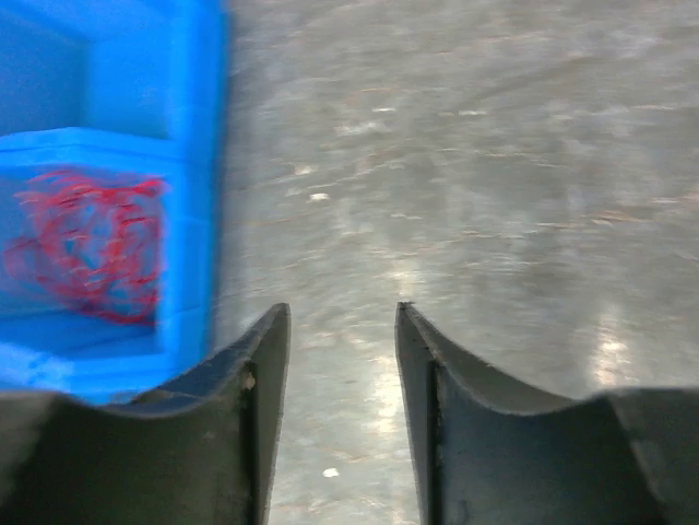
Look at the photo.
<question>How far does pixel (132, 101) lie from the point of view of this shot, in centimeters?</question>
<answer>Approximately 41.0 cm</answer>
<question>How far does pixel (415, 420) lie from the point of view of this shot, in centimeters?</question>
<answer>Approximately 11.7 cm</answer>
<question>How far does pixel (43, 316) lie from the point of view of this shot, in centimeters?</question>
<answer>Approximately 41.6 cm</answer>
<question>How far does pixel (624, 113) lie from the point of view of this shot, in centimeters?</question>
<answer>Approximately 22.8 cm</answer>
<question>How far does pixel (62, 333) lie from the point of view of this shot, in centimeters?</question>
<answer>Approximately 35.8 cm</answer>
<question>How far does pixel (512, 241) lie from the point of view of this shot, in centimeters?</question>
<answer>Approximately 25.4 cm</answer>
